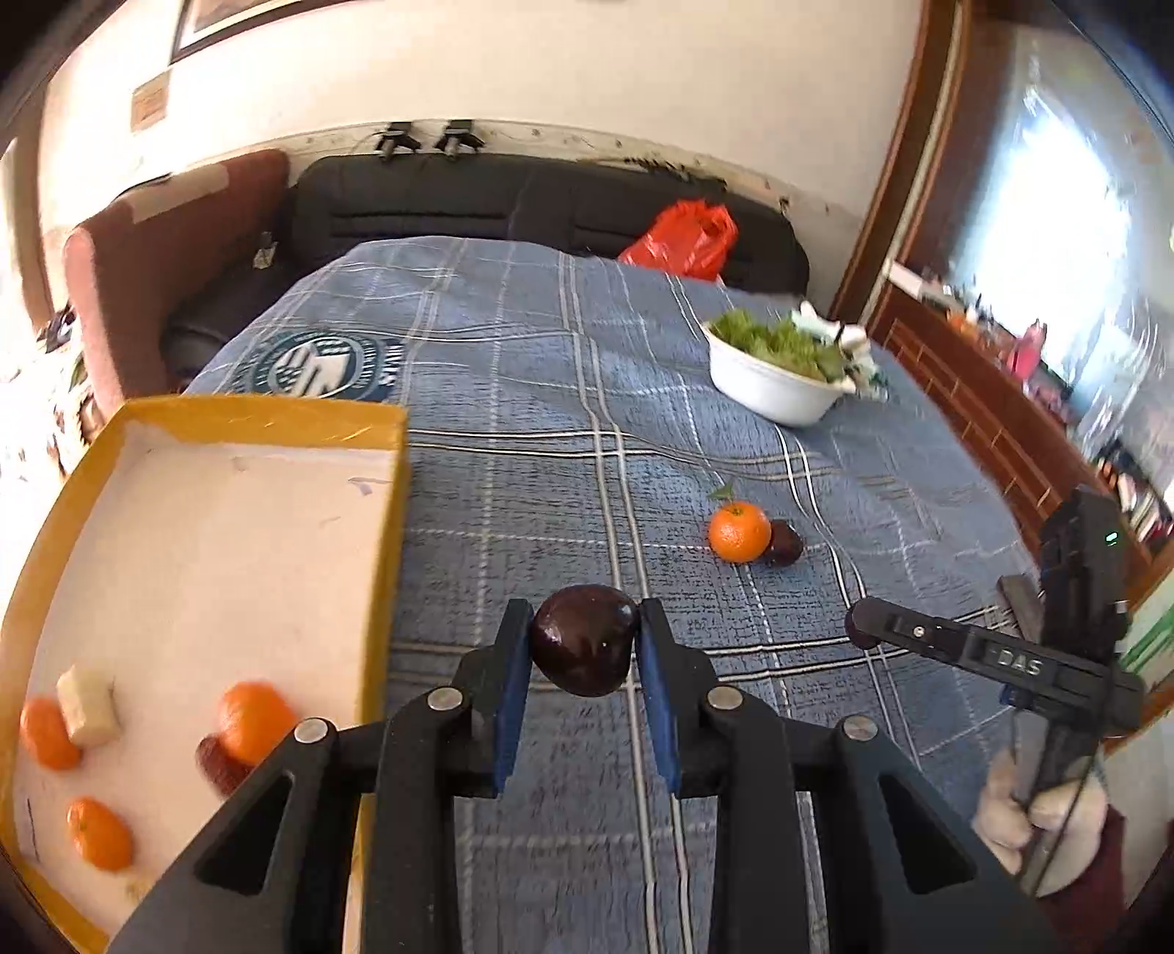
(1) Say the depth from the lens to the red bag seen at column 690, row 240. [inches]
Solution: 37.6 inches
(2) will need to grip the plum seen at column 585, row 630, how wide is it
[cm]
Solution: 2.6 centimetres
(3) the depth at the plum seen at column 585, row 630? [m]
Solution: 0.107 metres
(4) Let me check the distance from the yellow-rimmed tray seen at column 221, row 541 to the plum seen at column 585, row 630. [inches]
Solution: 8.7 inches
